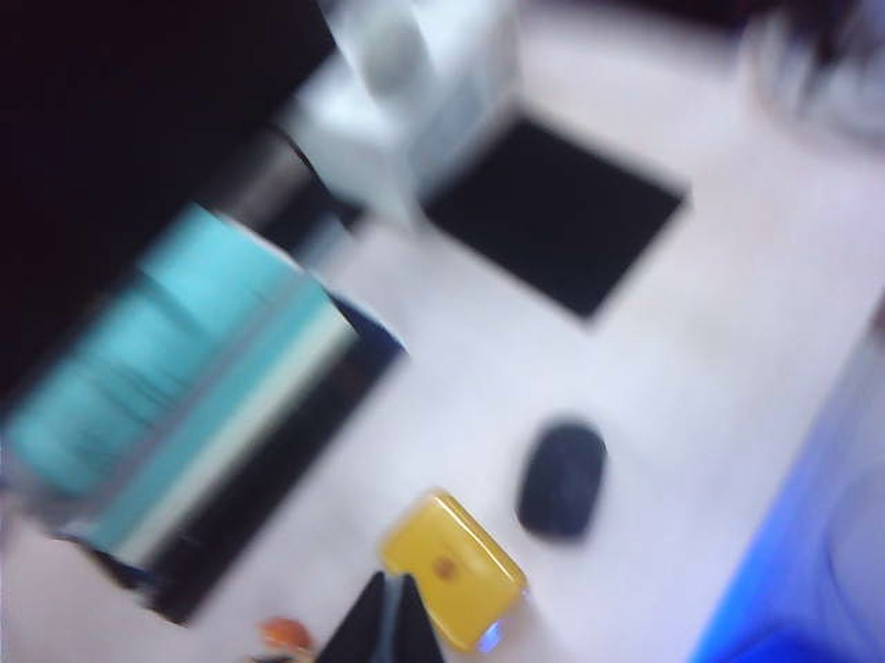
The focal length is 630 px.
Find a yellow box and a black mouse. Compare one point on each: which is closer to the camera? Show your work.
Yellow box: pixel (454, 569), depth ≈ 37.2 cm
Black mouse: pixel (560, 479), depth ≈ 50.1 cm
Compare the depths: 37.2 < 50.1
Closer: yellow box
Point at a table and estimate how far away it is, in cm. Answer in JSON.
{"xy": [693, 358], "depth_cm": 54.5}
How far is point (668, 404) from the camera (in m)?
0.532
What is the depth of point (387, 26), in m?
0.523
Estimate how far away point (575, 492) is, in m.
0.496
